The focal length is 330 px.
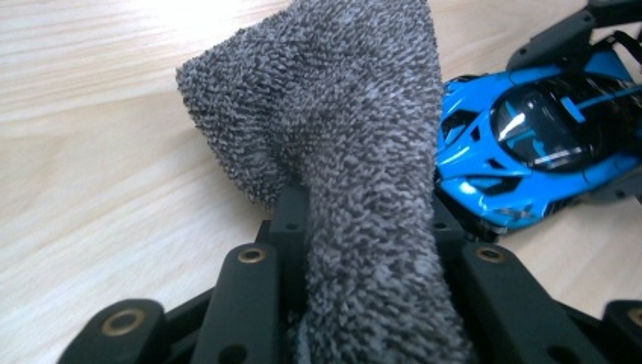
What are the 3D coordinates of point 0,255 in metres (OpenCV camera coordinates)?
(-0.094, 0.021, 0.096)

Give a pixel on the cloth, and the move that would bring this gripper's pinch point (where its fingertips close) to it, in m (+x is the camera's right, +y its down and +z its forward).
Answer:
(341, 129), offset (-0.005, -0.020, -0.033)

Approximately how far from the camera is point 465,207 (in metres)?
0.124

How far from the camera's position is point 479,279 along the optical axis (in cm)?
6.2

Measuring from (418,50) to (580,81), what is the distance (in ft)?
0.376

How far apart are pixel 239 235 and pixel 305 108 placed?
5.3 cm

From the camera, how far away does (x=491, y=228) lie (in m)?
0.126

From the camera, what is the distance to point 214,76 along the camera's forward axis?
90mm

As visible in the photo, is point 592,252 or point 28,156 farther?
point 592,252

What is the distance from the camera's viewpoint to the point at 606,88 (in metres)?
0.148

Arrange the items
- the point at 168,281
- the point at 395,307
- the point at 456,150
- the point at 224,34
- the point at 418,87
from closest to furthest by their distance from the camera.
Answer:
the point at 395,307 < the point at 418,87 < the point at 168,281 < the point at 456,150 < the point at 224,34

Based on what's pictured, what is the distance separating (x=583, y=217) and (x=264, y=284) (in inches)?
6.52

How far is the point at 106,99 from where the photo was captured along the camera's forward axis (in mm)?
125

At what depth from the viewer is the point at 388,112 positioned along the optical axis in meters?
0.077

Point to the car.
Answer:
[530, 137]

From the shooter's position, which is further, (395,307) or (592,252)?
(592,252)

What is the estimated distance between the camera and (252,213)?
11.8 cm

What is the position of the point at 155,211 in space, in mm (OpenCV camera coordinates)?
(-56, 10, 111)
